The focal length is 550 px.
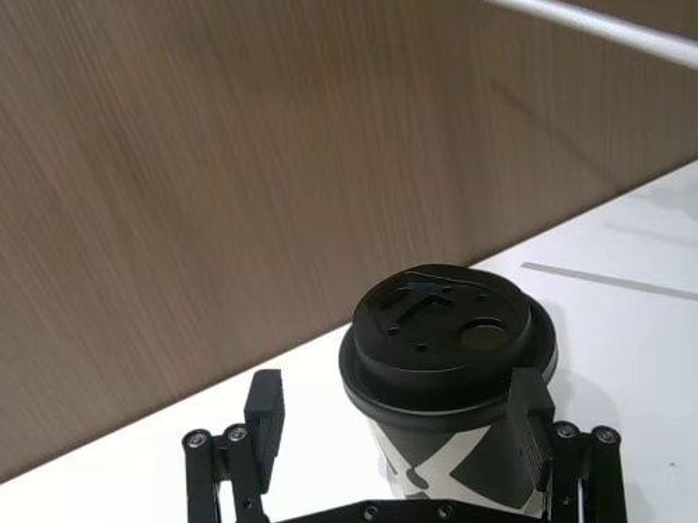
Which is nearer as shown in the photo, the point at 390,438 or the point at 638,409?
the point at 390,438

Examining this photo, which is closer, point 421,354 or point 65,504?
point 421,354

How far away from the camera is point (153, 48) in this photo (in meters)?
0.307

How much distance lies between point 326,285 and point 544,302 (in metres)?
0.158

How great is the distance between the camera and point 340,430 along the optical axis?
0.338 meters

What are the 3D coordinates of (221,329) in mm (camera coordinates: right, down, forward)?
(-88, 47, 386)

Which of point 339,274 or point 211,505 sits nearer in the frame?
point 211,505

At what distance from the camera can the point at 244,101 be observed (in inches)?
13.27

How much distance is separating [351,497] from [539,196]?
29.4 centimetres

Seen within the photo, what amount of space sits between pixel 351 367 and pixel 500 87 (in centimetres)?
27.6

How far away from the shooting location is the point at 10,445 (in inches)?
14.03

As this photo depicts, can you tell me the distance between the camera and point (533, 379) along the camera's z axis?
162mm

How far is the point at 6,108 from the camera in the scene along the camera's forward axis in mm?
289

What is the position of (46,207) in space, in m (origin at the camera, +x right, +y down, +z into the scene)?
(-0.168, -0.030, 0.314)

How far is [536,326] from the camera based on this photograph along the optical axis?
205 mm

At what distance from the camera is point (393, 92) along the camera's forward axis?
37.4cm

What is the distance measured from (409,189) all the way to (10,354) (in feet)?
0.915

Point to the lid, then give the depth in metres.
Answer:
(441, 341), 0.200 metres
